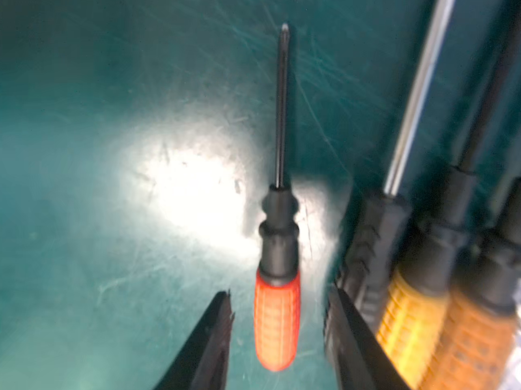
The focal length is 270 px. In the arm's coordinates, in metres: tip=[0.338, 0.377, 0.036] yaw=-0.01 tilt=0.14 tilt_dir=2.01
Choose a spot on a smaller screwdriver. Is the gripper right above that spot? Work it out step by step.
Smaller screwdriver: pixel (276, 296)
Spot straight below the gripper: (288, 311)
Gap right in the image ≈ -0.004 m
Gap up in the image ≈ 0.006 m
Image right, in the arm's axes = (cos(yaw), sin(yaw)) = (cos(-0.01), sin(-0.01)) = (1.000, -0.010)
Image up, in the arm's axes = (-sin(yaw), cos(yaw)) = (0.010, 1.000)
Move = gap right × image right + gap up × image up = -0.004 × (1.000, -0.010) + 0.006 × (0.010, 1.000) = (-0.004, 0.006) m
Goal = tip + move = (0.338, 0.377) + (-0.004, 0.006) = (0.334, 0.383) m
Length of the move = √((-0.004)² + 0.006²) = 0.007 m
Lined up (within 0.02 m)? 0.007 < 0.02, so yes
